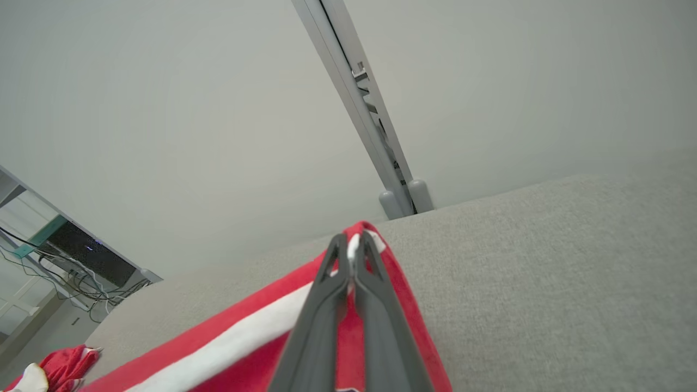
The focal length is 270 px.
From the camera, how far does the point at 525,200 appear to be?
29.3 cm

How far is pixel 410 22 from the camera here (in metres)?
0.394

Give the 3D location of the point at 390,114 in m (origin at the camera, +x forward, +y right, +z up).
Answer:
(0.492, 0.078, 0.147)

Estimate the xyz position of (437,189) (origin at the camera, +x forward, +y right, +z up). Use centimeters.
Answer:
(58.0, 19.5, 1.0)

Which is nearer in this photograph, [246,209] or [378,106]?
[378,106]

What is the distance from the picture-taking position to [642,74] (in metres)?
0.375

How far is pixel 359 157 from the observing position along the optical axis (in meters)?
0.554

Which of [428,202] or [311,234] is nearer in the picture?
[428,202]

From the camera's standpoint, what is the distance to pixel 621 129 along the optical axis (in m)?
0.430

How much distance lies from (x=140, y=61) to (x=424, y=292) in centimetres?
61.3

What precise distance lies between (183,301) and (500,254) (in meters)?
0.467

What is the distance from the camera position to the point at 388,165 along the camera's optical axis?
0.564 m

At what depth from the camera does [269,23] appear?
1.389 feet

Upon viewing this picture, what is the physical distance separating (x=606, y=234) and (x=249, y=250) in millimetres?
782

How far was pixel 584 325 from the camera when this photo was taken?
17.8cm

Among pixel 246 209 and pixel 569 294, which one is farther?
pixel 246 209

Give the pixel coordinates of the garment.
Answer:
(255, 331)

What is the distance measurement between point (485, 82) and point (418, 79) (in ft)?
0.348
